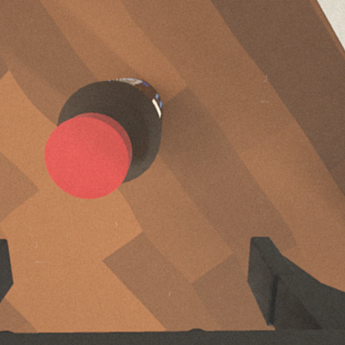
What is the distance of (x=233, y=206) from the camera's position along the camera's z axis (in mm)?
296

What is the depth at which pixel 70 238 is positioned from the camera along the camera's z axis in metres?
0.303

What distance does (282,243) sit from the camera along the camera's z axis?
1.010 ft

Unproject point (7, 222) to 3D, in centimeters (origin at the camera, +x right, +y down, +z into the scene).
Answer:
(-15.1, 4.6, 29.7)

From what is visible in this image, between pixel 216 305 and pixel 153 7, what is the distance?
0.891 feet

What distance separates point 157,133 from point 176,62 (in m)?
0.121

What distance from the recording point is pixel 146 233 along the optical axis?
30.2 centimetres

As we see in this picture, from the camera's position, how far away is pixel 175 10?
0.250 metres

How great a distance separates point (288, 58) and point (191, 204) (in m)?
0.142

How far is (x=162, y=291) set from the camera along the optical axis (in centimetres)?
32.0

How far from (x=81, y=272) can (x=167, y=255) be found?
8.4cm

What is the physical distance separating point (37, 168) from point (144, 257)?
0.412ft

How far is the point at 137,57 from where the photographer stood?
10.20 inches

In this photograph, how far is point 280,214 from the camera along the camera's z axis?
11.78 inches

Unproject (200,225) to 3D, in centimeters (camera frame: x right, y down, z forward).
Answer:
(2.5, 4.8, 30.1)

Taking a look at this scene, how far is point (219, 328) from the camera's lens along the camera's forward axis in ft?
1.095

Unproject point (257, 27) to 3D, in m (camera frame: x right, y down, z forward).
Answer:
(0.064, -0.110, 0.255)
